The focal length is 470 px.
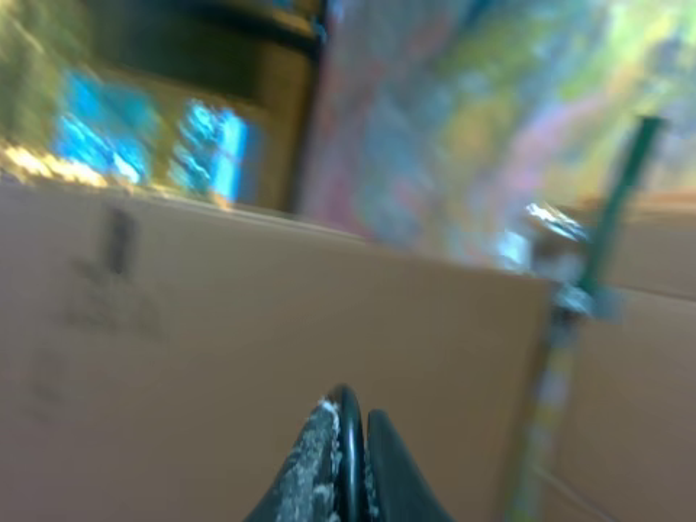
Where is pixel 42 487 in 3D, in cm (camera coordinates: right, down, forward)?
(-31.8, 23.7, 49.8)

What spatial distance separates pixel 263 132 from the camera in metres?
2.815

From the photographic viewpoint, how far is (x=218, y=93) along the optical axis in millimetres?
2736

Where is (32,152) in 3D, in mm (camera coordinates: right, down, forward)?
(-1628, -558, 2459)

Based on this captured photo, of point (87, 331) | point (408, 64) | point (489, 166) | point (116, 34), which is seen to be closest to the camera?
point (87, 331)

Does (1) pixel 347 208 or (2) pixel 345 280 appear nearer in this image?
(2) pixel 345 280

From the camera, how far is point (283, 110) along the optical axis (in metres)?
2.823

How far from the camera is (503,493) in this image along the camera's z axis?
0.656 m

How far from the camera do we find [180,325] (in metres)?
0.522

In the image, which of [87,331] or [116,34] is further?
[116,34]

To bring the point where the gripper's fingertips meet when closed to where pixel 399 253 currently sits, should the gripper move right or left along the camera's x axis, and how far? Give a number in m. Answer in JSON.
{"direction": "right", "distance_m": 0.061}

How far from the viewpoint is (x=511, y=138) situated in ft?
4.250

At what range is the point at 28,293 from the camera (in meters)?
0.486

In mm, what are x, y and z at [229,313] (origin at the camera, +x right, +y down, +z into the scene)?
(-132, 59, 532)

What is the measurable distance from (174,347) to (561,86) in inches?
43.28

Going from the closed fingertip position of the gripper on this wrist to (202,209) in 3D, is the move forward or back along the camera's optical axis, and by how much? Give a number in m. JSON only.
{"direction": "forward", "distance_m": 0.420}

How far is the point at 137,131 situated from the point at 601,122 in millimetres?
2422

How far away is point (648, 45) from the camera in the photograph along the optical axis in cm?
94.0

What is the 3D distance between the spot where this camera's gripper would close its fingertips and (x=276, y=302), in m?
0.456

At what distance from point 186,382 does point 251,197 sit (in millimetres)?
2396

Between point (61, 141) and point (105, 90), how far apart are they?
1.179 ft

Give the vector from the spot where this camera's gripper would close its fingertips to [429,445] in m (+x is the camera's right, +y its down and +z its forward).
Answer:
(0.106, 0.209, 0.521)

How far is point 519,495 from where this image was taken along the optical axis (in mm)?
670

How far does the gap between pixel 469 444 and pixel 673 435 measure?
0.239m

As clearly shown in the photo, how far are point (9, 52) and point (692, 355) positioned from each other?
2948 millimetres

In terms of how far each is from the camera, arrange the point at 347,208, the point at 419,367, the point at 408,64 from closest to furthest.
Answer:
the point at 419,367 → the point at 408,64 → the point at 347,208

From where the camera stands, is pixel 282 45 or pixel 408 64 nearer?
pixel 408 64
